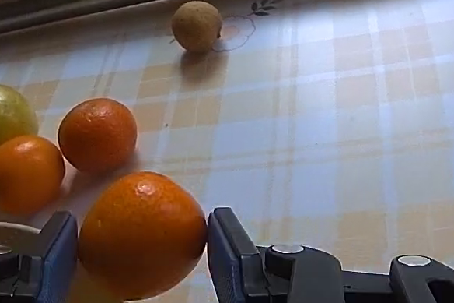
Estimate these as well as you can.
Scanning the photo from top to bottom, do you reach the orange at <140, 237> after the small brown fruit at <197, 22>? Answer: yes
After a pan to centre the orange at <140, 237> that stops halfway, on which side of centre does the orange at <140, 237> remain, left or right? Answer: left
